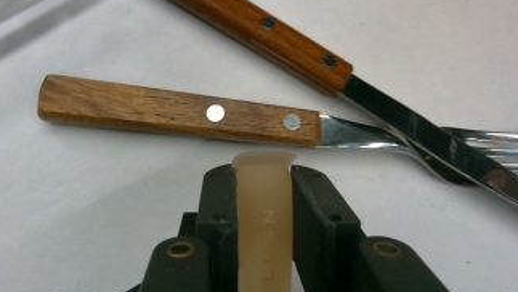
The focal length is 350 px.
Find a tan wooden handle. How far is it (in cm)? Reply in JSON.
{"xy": [79, 101], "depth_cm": 11.9}
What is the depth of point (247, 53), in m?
0.140
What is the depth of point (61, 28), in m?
0.134
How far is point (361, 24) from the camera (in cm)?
14.9
